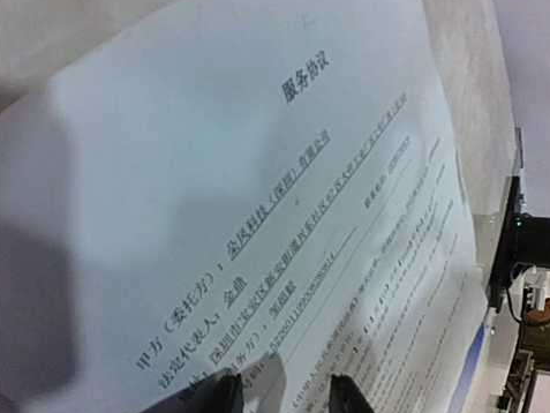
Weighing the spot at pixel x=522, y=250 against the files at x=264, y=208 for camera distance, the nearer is the files at x=264, y=208.
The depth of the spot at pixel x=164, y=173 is 76 mm.
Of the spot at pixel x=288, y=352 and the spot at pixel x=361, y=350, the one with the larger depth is the spot at pixel x=361, y=350.
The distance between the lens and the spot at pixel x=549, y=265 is 391 mm.
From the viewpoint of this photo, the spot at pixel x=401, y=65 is 164 mm away.
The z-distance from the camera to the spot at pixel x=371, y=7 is 143 mm.
